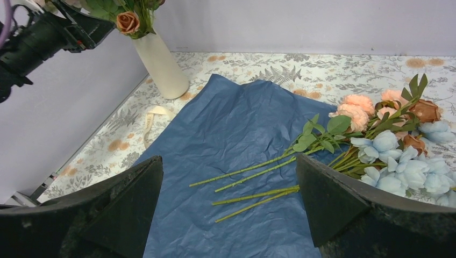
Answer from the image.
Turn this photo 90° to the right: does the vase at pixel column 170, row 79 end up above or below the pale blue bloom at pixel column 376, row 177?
Above.
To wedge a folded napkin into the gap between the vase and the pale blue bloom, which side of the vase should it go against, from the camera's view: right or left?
Right.
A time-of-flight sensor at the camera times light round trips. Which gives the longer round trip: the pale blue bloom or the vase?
The vase.
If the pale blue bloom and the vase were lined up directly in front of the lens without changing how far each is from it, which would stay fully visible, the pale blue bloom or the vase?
The pale blue bloom.
